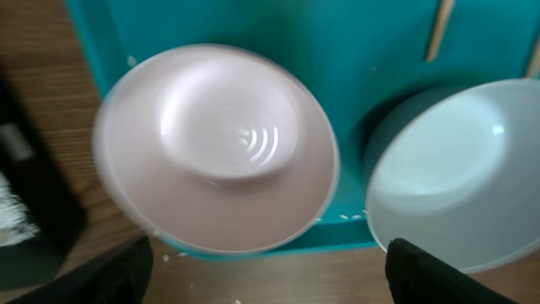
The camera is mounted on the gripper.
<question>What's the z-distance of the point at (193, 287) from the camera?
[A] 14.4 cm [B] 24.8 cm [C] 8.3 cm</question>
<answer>B</answer>
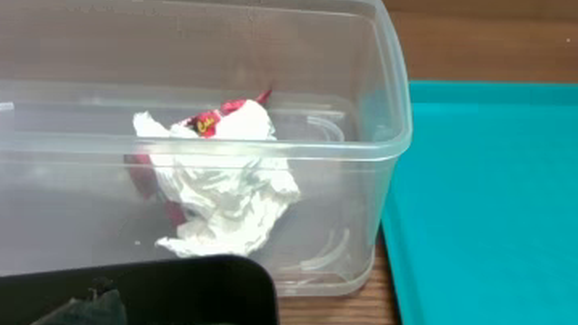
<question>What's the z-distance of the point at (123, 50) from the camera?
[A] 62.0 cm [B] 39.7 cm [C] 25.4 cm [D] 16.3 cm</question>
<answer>B</answer>
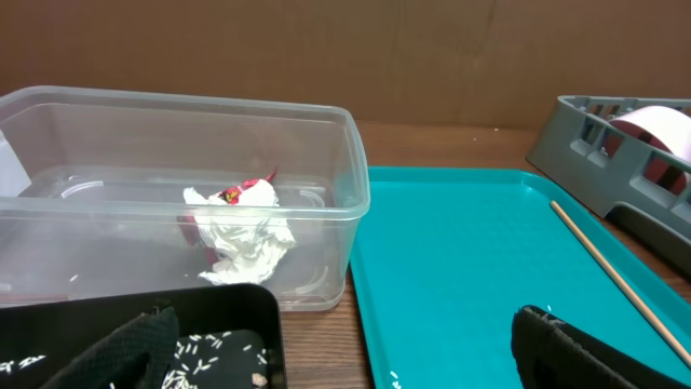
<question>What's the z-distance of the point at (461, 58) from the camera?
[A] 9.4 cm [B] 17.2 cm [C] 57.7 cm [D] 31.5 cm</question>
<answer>C</answer>
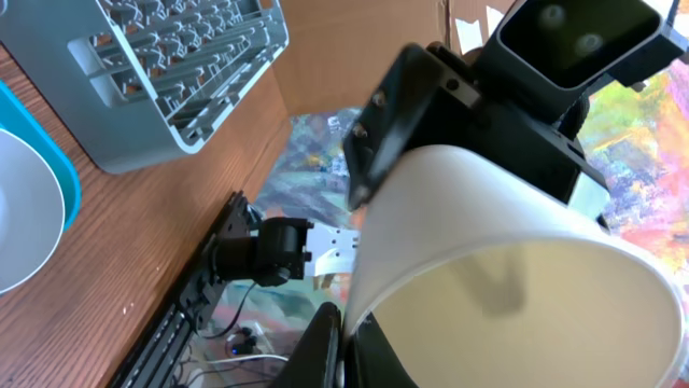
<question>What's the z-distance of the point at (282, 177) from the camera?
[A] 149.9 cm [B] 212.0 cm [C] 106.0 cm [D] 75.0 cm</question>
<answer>C</answer>
